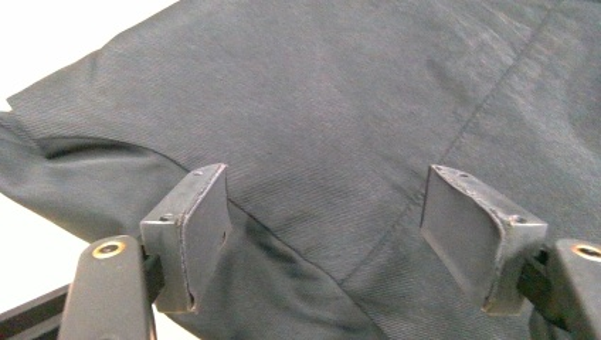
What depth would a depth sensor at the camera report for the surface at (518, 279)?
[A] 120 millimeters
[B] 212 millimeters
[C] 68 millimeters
C

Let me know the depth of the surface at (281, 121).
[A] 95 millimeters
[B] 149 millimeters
B

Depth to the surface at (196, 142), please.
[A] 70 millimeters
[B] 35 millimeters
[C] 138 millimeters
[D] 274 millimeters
C

